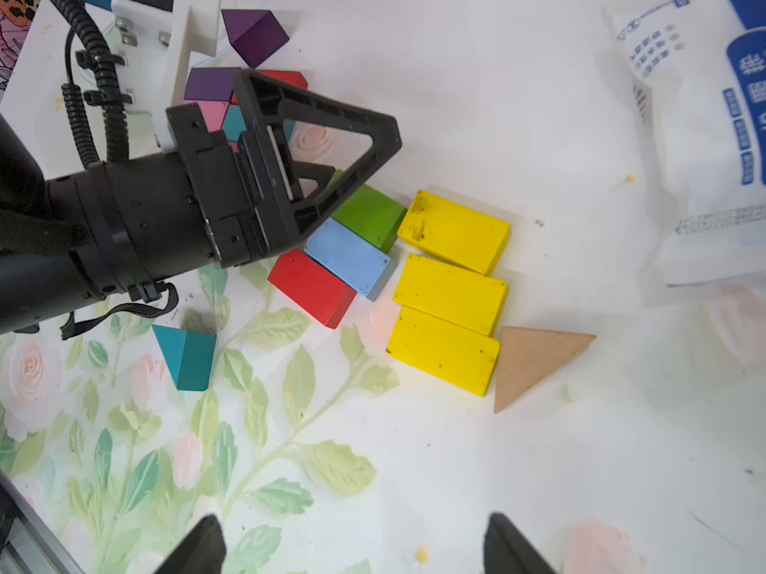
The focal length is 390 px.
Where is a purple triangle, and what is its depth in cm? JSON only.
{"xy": [239, 19], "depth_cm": 32.5}
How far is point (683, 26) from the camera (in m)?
0.18
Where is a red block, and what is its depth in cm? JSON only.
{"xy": [309, 284], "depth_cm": 27.1}
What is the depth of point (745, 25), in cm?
17.2
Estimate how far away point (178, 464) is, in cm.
30.9
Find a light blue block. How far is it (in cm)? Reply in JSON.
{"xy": [336, 248], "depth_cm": 26.6}
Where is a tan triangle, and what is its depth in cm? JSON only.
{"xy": [551, 345], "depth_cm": 19.1}
